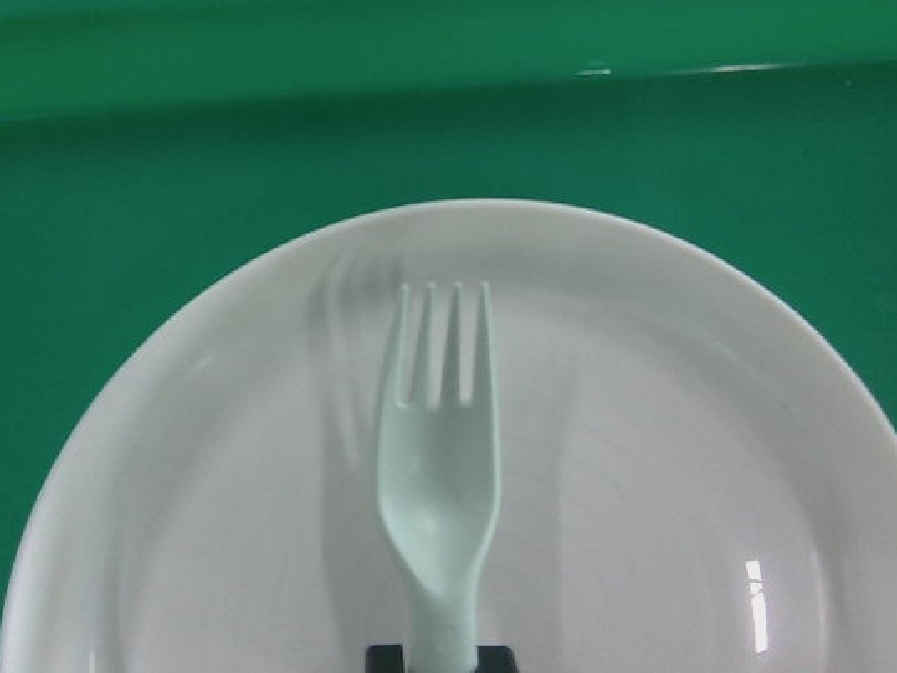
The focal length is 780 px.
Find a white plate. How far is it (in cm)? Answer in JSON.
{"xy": [710, 513], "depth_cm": 17.0}
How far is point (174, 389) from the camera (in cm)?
16.0
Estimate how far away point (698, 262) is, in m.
0.16
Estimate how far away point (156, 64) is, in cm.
16.2
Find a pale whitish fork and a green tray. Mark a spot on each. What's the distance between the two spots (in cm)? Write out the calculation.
Pale whitish fork: at (439, 442), depth ~ 16.5 cm
Green tray: at (92, 124), depth ~ 17.5 cm
Difference across the image ~ 10.4 cm
Depth difference = 17.5 - 16.5 = 1.0 cm
Total distance = sqrt(difference across the image**2 + depth difference**2) = sqrt(10.4**2 + 1.0**2) = 10.4 cm
